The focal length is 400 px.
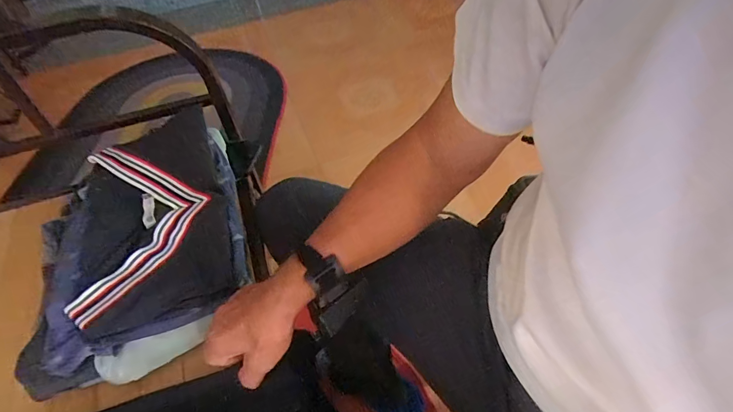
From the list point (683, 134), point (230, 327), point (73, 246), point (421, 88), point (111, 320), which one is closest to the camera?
point (683, 134)

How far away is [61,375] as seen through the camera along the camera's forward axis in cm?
44.9

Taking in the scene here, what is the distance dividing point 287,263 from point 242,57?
126.1 cm

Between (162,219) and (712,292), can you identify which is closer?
(712,292)

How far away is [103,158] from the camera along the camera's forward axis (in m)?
0.60

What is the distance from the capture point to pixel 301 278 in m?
0.40

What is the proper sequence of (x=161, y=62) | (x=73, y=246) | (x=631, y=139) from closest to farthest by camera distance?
(x=631, y=139), (x=73, y=246), (x=161, y=62)

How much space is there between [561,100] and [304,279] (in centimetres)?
27.1

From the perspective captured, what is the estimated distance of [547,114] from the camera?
0.28 metres

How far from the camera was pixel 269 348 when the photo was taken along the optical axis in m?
0.41

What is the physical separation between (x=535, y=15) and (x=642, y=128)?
0.322ft

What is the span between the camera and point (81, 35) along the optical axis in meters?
0.55

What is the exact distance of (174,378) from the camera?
46.4 cm

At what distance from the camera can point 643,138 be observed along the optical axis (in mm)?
212

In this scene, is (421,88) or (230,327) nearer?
(230,327)

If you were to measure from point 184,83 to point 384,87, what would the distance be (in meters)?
1.12

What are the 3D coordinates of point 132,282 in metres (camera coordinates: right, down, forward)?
(-0.278, 0.091, 0.480)

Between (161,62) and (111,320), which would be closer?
(111,320)

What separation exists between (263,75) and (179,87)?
0.80 meters

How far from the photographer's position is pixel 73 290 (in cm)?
47.5

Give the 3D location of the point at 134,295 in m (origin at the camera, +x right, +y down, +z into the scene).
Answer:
(-0.269, 0.105, 0.470)

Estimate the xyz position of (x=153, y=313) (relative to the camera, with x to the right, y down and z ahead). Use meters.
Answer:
(-0.247, 0.124, 0.468)

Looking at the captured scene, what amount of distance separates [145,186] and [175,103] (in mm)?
178
